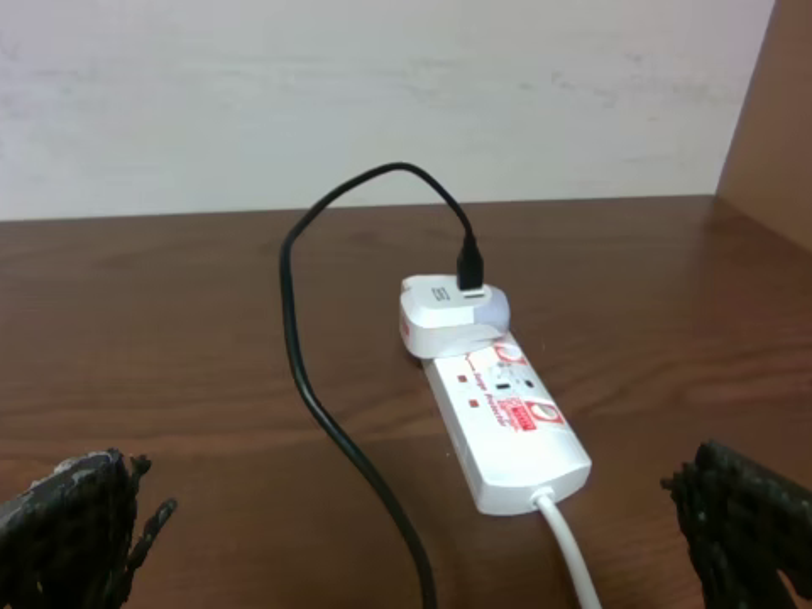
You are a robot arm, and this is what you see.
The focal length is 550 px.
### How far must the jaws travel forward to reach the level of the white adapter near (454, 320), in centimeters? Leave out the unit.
23.9

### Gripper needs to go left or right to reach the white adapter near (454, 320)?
right

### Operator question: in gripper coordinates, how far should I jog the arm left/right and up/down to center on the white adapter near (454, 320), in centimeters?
right by 3.4 / down by 8.3

